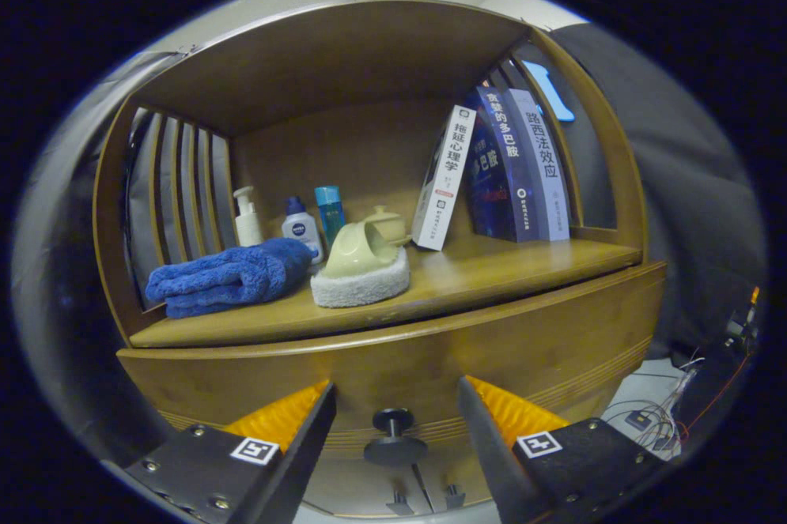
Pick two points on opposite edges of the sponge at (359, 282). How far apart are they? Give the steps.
Actual span ≈ 7.0 cm
Edge pixels: (313, 297), (408, 268)
Apparent span = √((408 - 313)² + (297 - 268)²) = 99 px
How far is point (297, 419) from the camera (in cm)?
9.7
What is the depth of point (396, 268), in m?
0.176
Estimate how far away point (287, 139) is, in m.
0.416
